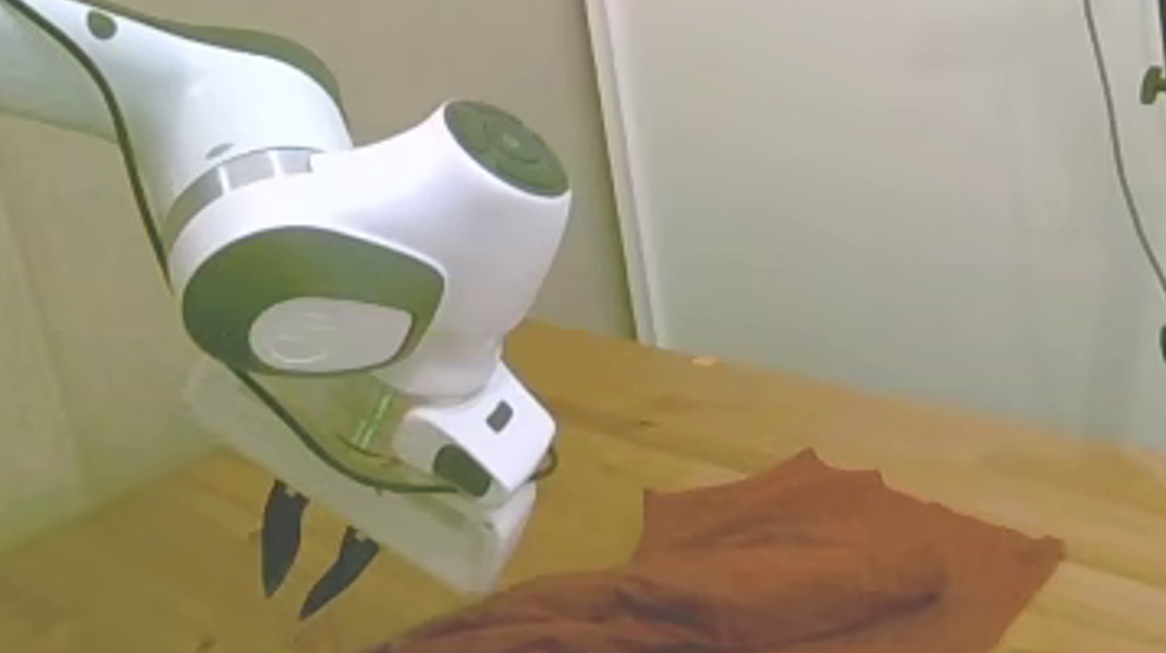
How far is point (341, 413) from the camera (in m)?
0.641
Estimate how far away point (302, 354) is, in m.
0.558
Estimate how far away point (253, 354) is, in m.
0.547
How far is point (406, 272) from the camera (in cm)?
56.3
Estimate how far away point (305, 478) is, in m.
0.698
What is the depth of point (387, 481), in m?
0.684
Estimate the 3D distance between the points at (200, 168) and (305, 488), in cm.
22.2
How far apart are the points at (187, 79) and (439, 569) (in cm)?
29.2
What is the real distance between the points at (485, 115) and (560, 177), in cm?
4.6
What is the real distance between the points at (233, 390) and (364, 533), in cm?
10.7
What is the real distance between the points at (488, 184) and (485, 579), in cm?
23.9
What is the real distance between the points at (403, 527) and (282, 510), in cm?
8.3
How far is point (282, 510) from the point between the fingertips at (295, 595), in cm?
7.1
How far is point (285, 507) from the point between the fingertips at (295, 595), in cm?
7.5
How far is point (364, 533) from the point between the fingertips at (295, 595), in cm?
9.0
